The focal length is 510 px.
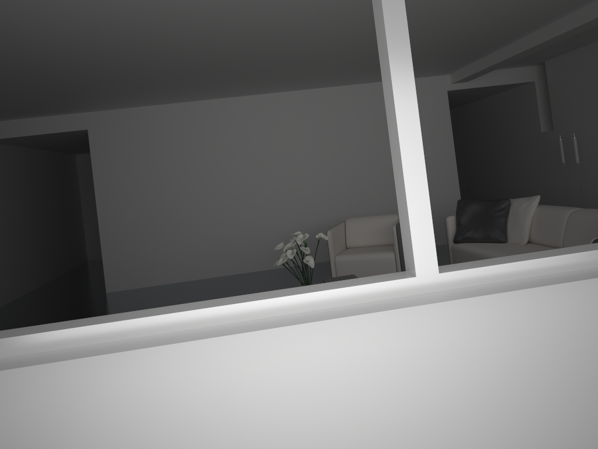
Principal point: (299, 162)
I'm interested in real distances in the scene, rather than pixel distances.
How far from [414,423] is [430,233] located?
33.2 inches

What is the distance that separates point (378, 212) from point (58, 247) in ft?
19.2

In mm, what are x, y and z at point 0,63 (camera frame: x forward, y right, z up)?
(4200, -2435, 810)

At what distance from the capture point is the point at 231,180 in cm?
730

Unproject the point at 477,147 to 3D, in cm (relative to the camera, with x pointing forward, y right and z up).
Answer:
(997, 347, 30)

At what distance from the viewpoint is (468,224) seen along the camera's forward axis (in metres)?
5.38

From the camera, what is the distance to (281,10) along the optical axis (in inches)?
146

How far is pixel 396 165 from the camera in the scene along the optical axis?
180 centimetres

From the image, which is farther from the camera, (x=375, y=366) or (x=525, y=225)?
(x=525, y=225)

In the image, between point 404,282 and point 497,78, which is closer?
point 404,282

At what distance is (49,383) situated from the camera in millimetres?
1883

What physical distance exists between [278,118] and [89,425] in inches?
227

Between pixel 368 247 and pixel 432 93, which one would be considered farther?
pixel 432 93

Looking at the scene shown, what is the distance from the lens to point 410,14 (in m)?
4.24

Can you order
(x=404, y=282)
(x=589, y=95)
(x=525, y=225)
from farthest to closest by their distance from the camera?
(x=589, y=95) → (x=525, y=225) → (x=404, y=282)

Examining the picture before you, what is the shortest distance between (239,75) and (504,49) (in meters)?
3.15

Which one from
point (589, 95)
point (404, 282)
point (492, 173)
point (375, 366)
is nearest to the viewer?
point (404, 282)

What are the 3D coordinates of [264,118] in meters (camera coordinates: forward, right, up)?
(7.38, -0.49, 0.64)

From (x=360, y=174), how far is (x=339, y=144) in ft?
1.79

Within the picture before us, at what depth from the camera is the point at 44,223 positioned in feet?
28.9

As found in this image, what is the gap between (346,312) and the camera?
1616 mm

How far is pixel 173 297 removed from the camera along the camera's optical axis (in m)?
6.22

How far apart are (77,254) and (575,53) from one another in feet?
30.8
